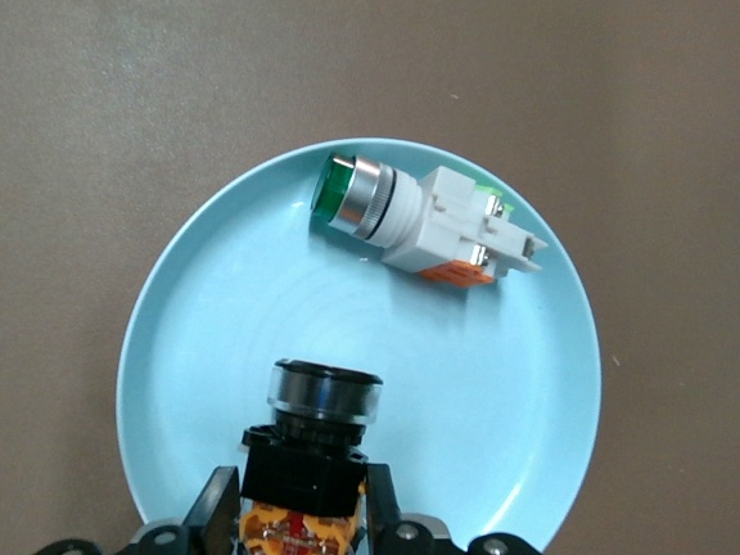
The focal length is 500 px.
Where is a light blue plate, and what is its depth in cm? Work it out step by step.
Position in the image: (484, 428)
Endpoints: (132, 319), (598, 356)
Size in pixels = sqrt((598 - 132)^2 + (356 - 319)^2) = 467 px
True size: about 18.0 cm
Distance = focal length * true size / size in pixels = 500 * 18.0 / 467 = 19.3 cm
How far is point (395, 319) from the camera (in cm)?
20.0
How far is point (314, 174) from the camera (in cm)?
18.6
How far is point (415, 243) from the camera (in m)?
0.168
